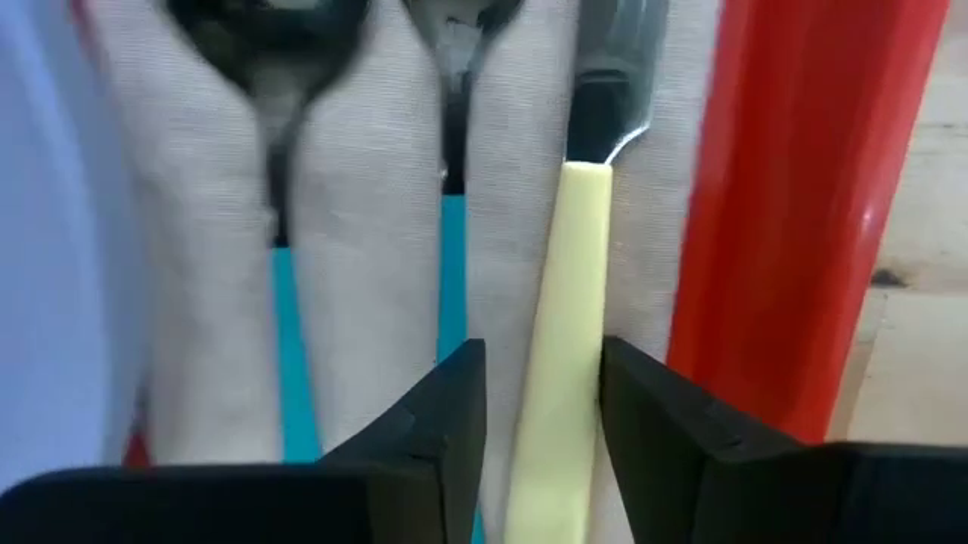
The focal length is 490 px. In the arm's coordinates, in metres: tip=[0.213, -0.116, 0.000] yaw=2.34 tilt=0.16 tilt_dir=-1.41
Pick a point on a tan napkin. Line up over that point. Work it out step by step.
Tan napkin: pixel (372, 242)
Going straight down, the gripper lands at: (540, 357)
Error right in the image ≈ -0.039 m
Error up in the image ≈ 0.024 m
Image right, in the arm's axes = (cos(yaw), sin(yaw)) = (cos(2.34), sin(2.34)) = (-0.696, 0.718)
Image up, in the arm's axes = (-sin(yaw), cos(yaw)) = (-0.718, -0.696)
Move = error right × image right + error up × image up = -0.039 × (-0.696, 0.718) + 0.024 × (-0.718, -0.696) = (0.010, -0.045) m
New position = tip + move = (0.213, -0.116) + (0.010, -0.045) = (0.223, -0.161) m
Distance to move = √(0.010² + (-0.045)²) = 0.046 m
Lined up to begin with (within 0.02 m)? 0.046 ≥ 0.02, so no
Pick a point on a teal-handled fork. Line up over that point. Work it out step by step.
Teal-handled fork: pixel (449, 272)
Going straight down, the gripper lands at: (540, 357)
Error right in the image ≈ -0.021 m
Error up in the image ≈ 0.017 m
Image right, in the arm's axes = (cos(yaw), sin(yaw)) = (cos(2.34), sin(2.34)) = (-0.696, 0.718)
Image up, in the arm's axes = (-sin(yaw), cos(yaw)) = (-0.718, -0.696)
Move = error right × image right + error up × image up = -0.021 × (-0.696, 0.718) + 0.017 × (-0.718, -0.696) = (0.002, -0.027) m
New position = tip + move = (0.213, -0.116) + (0.002, -0.027) = (0.215, -0.143) m
Distance to move = √(0.002² + (-0.027)²) = 0.027 m
Lined up to begin with (within 0.02 m)? 0.027 ≥ 0.02, so no
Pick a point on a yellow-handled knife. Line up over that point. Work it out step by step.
Yellow-handled knife: pixel (570, 287)
Going straight down, the gripper lands at: (540, 357)
Error right in the image ≈ 0.006 m
Error up in the image ≈ 0.018 m
Image right, in the arm's axes = (cos(yaw), sin(yaw)) = (cos(2.34), sin(2.34)) = (-0.696, 0.718)
Image up, in the arm's axes = (-sin(yaw), cos(yaw)) = (-0.718, -0.696)
Move = error right × image right + error up × image up = 0.006 × (-0.696, 0.718) + 0.018 × (-0.718, -0.696) = (-0.017, -0.008) m
New position = tip + move = (0.213, -0.116) + (-0.017, -0.008) = (0.196, -0.124) m
Distance to move = √((-0.017)² + (-0.008)²) = 0.019 m
Lined up to begin with (within 0.02 m)? 0.019 < 0.02, so yes
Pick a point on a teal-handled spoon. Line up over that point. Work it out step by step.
Teal-handled spoon: pixel (283, 302)
Going straight down, the gripper lands at: (540, 357)
Error right in the image ≈ -0.060 m
Error up in the image ≈ 0.010 m
Image right, in the arm's axes = (cos(yaw), sin(yaw)) = (cos(2.34), sin(2.34)) = (-0.696, 0.718)
Image up, in the arm's axes = (-sin(yaw), cos(yaw)) = (-0.718, -0.696)
Move = error right × image right + error up × image up = -0.060 × (-0.696, 0.718) + 0.010 × (-0.718, -0.696) = (0.035, -0.050) m
New position = tip + move = (0.213, -0.116) + (0.035, -0.050) = (0.248, -0.166) m
Distance to move = √(0.035² + (-0.050)²) = 0.061 m
Lined up to begin with (within 0.02 m)? 0.061 ≥ 0.02, so no
